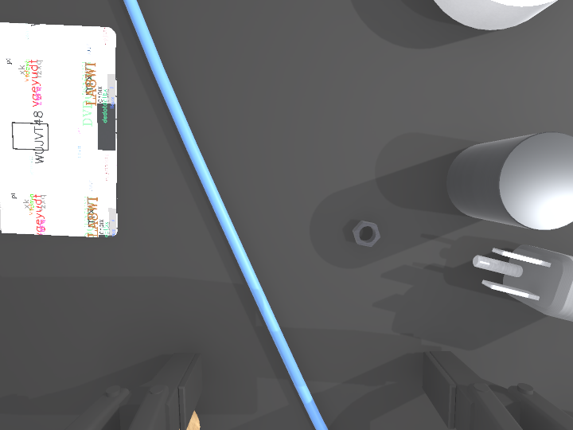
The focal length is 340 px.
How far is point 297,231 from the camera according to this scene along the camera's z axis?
0.148 m

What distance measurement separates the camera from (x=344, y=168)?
0.145 metres

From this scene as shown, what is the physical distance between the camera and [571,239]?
147 millimetres

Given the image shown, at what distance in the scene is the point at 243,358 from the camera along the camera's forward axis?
154mm

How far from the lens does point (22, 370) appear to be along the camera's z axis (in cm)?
15.5

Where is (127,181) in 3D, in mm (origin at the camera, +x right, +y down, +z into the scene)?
(-67, -14, 146)

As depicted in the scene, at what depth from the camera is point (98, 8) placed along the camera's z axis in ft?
0.455

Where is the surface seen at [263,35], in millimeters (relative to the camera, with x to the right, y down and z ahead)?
(-10, -73, 139)

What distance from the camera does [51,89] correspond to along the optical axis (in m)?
0.141

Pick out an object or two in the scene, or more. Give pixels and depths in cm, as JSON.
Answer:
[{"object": "cylinder", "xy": [516, 181], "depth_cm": 10.9}, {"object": "card", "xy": [58, 130], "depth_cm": 14.3}, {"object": "plug", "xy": [535, 279], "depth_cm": 12.9}, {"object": "nut", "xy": [373, 237], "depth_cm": 14.4}]

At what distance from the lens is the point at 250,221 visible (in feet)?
0.483
